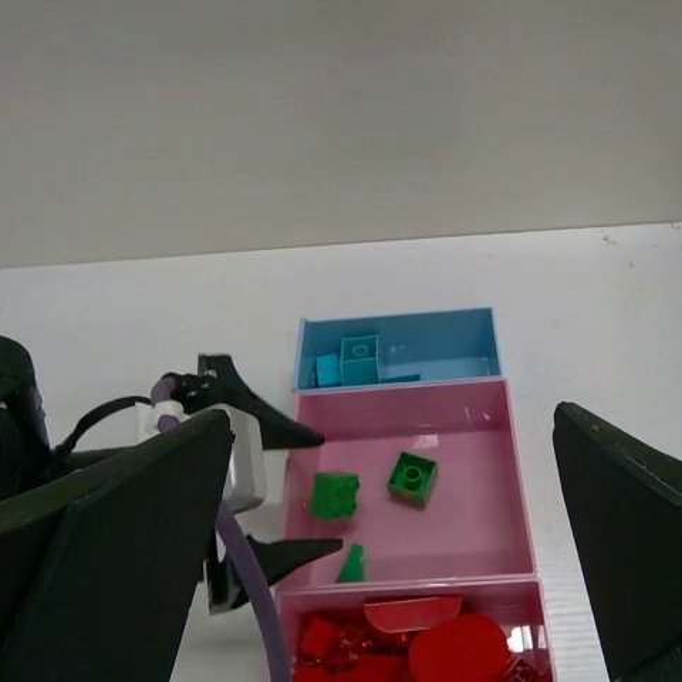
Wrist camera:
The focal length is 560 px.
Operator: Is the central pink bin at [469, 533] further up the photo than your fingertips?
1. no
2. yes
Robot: 1
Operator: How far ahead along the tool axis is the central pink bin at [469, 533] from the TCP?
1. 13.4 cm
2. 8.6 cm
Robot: 2
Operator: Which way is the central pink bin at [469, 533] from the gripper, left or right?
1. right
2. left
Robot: 1
